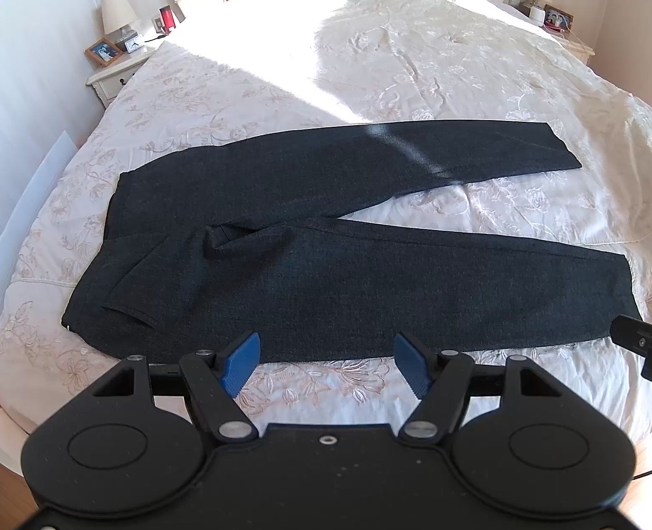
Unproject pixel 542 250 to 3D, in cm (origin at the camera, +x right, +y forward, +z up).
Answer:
(30.9, 36.7, 2.1)

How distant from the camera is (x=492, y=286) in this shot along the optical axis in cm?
34.8

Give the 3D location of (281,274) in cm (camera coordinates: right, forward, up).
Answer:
(-5.2, 36.8, -1.1)

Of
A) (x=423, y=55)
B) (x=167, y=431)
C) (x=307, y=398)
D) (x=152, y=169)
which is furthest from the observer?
(x=423, y=55)

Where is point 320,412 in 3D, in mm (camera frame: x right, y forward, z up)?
(-6, 291, -149)

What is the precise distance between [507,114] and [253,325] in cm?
62.4

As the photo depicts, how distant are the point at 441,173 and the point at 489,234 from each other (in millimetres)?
118

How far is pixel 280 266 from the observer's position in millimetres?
370

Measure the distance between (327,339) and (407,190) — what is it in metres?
0.236

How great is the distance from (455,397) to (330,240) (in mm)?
323

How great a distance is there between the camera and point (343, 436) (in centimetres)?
5.9

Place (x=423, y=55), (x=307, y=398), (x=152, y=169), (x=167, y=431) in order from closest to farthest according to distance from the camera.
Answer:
(x=167, y=431) < (x=307, y=398) < (x=152, y=169) < (x=423, y=55)

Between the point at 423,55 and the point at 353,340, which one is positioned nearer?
the point at 353,340

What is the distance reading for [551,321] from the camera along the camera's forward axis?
0.315m

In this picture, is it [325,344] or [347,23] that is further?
[347,23]

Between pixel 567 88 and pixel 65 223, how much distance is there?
125.2cm

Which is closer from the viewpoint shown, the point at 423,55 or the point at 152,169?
the point at 152,169

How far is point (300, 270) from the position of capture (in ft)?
1.219

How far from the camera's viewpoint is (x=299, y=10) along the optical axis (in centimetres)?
88.0

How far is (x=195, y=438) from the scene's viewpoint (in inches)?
2.17

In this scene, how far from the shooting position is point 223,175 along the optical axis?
0.454 metres

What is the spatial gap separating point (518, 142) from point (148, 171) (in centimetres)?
68.0

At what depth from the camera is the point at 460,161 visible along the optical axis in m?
0.446
